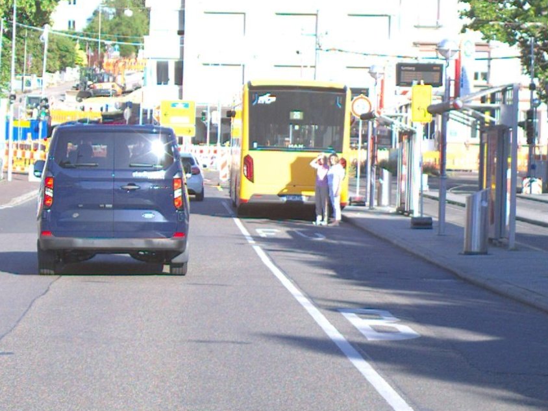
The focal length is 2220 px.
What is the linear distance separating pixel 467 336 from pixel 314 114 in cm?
3195

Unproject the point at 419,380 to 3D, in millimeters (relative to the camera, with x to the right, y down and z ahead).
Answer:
(1038, 1233, 15877)

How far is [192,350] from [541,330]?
14.8ft

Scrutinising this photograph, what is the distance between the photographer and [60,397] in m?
14.4

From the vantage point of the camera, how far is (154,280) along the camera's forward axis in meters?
27.9

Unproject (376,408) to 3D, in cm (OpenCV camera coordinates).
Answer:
(64, 126, 1397)

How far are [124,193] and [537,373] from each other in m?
12.1

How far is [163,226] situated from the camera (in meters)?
28.1

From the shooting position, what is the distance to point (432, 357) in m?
17.9

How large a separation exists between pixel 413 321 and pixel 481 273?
9714 mm

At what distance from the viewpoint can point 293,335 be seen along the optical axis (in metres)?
19.4

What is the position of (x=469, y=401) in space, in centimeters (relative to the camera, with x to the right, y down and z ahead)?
(127, 126, 1448)

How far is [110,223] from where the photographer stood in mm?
28059

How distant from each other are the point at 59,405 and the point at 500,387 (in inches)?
129

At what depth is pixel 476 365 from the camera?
56.2 feet

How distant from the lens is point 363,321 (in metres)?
21.3

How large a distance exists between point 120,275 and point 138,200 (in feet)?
4.39

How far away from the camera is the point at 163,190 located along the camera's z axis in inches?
1104
